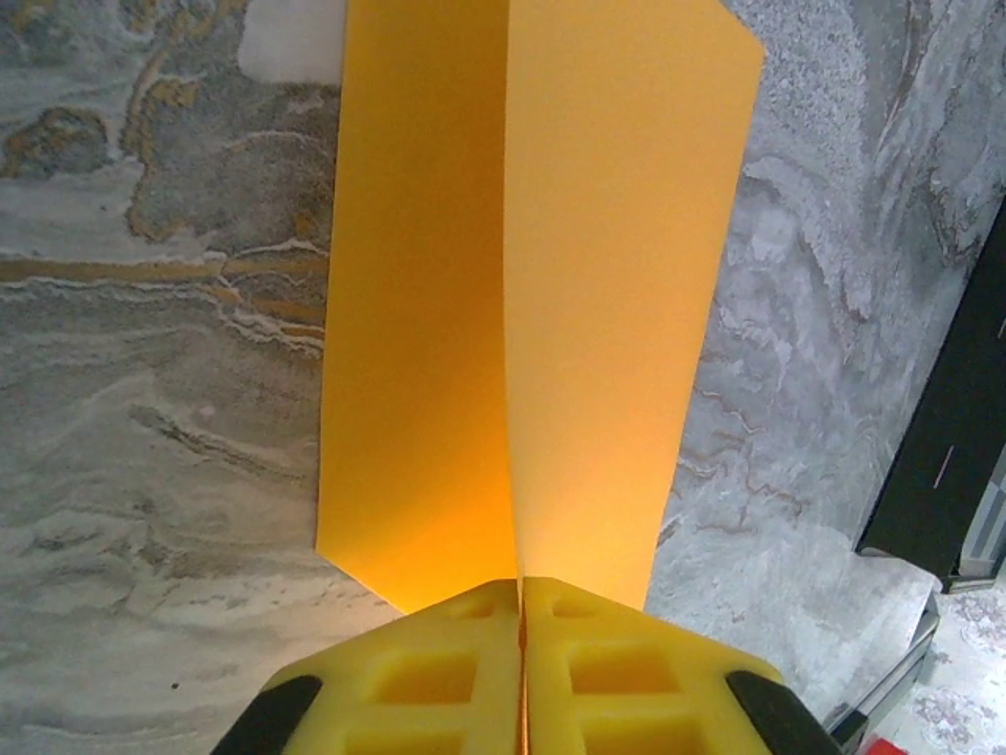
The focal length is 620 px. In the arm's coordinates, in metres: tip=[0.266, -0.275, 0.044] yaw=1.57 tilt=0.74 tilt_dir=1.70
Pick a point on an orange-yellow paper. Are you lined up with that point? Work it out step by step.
Orange-yellow paper: pixel (539, 150)
Spot straight below the gripper: (410, 525)
Error right in the image ~ 0.017 m
Error up in the image ~ 0.065 m
Image right, in the arm's axes = (cos(yaw), sin(yaw)) = (cos(1.57), sin(1.57)) = (0.001, 1.000)
Image up, in the arm's axes = (-sin(yaw), cos(yaw)) = (-1.000, 0.001)
Move = error right * image right + error up * image up = 0.017 * (0.001, 1.000) + 0.065 * (-1.000, 0.001) = (-0.065, 0.017) m
Goal = tip + move = (0.266, -0.275) + (-0.065, 0.017) = (0.201, -0.258) m
Length of the move = sqrt((-0.065)**2 + 0.017**2) = 0.067 m
Lined up (within 0.02 m)? 0.067 >= 0.02, so no
